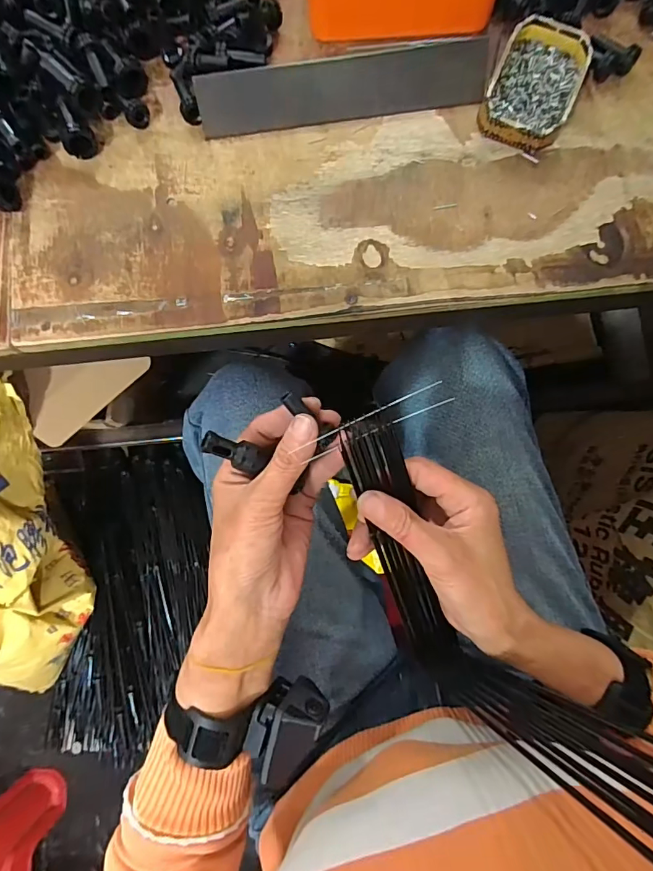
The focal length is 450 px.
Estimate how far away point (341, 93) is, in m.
0.34
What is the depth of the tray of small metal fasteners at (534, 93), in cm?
33.5
